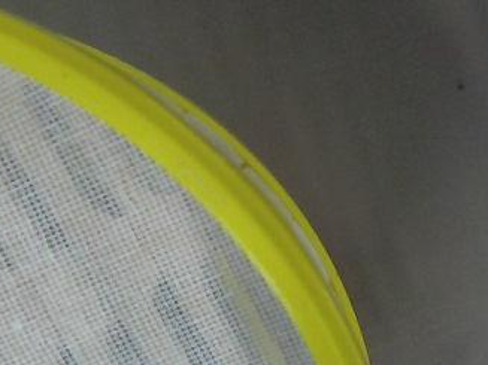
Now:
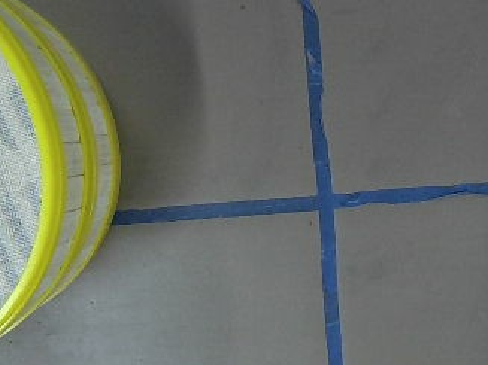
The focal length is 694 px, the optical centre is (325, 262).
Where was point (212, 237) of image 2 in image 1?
out of view
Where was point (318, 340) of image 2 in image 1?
out of view
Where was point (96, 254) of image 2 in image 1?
out of view
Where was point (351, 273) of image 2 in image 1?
out of view
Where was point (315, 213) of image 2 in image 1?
out of view
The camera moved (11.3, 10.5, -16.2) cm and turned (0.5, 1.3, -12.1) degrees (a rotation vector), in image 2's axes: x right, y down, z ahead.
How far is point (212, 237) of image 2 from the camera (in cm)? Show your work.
In image 1: out of view, so can't triangulate
Depth by eye ≈ 46.2 cm
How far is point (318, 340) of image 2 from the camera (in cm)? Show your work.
In image 1: out of view, so can't triangulate
Depth by eye ≈ 47.9 cm
